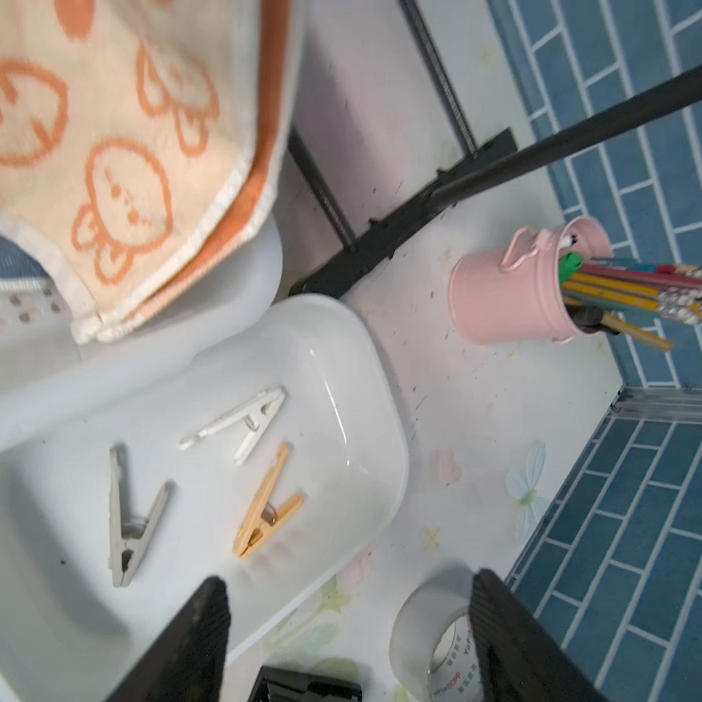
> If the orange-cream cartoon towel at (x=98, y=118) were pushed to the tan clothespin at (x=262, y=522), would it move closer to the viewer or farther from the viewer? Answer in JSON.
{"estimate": "farther"}
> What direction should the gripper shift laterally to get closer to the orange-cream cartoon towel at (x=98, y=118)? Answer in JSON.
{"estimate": "left"}
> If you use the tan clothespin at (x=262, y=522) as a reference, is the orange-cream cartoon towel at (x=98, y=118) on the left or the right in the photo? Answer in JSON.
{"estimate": "left"}
